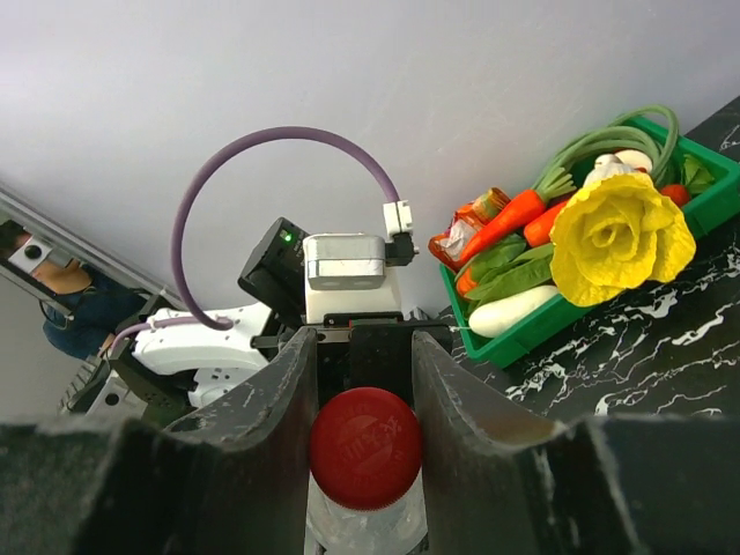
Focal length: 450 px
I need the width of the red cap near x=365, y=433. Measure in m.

About 0.028m.

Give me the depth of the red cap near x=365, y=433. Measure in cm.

About 11.3cm.

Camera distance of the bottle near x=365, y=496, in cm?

About 10.8cm.

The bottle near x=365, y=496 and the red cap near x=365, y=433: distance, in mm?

About 15mm.

